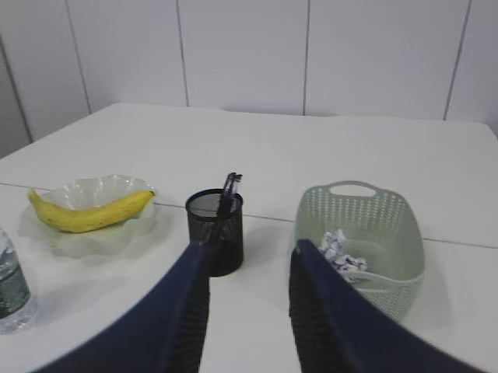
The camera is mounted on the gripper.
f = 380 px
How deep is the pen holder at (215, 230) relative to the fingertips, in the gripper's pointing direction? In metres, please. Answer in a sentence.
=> Along the tool axis, the pen holder at (215, 230) sits beyond the tool tip by 0.339 m.
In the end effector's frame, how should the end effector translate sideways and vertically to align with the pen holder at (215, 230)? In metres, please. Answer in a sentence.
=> The gripper should go 0.036 m to the left and 0.213 m down.
